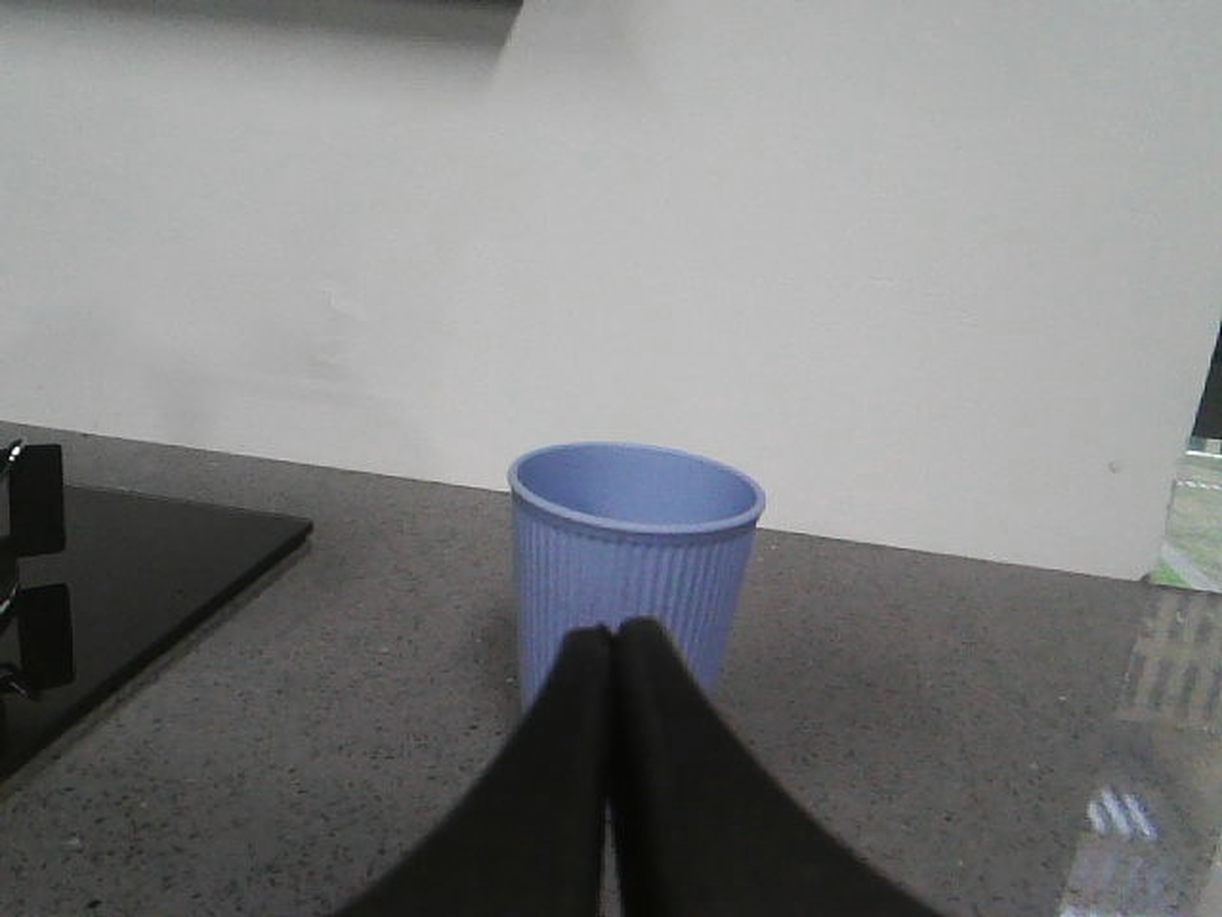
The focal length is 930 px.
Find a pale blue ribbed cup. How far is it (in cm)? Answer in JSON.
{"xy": [631, 530], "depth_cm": 25.8}
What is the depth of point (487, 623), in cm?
42.3
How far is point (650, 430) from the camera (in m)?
0.57
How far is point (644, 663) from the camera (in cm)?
9.5
